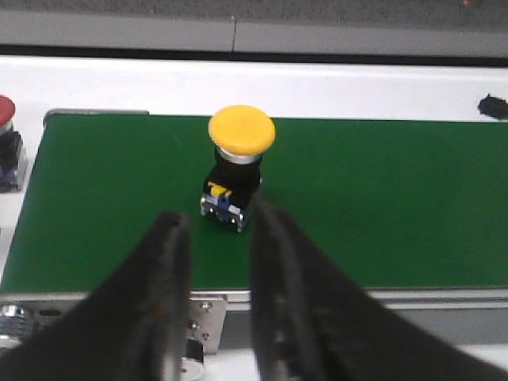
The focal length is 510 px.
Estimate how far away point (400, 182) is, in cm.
37.0
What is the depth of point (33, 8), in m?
0.529
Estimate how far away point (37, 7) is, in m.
0.529
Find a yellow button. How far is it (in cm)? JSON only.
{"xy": [240, 128], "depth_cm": 30.1}
